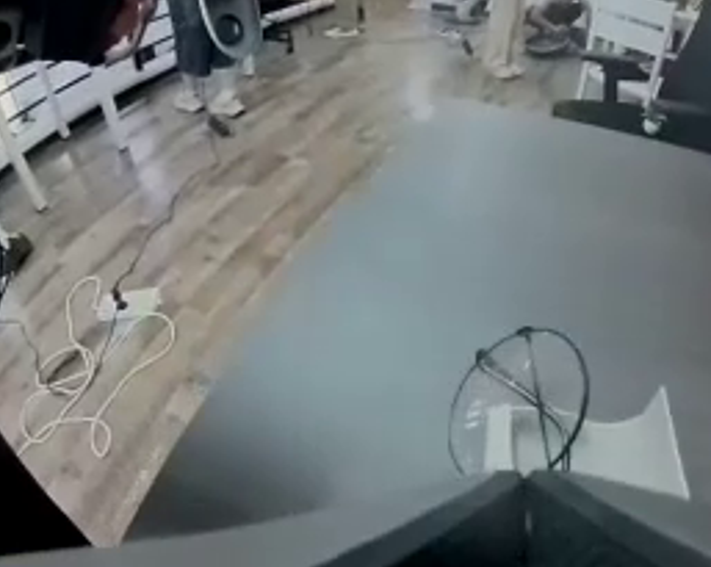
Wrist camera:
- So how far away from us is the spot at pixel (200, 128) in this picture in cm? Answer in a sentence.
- The spot at pixel (200, 128) appears at a camera distance of 254.9 centimeters.
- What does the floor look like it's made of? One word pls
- Wood
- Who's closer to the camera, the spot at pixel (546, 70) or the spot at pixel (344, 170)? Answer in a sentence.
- Comparing the spot at pixel (546, 70) with the spot at pixel (344, 170), the nearer to the camera is the spot at pixel (344, 170).
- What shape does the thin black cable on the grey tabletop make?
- It's coiled into a rough loop with a few strands crossing the middle.
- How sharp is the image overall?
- Fairly soft and blurry
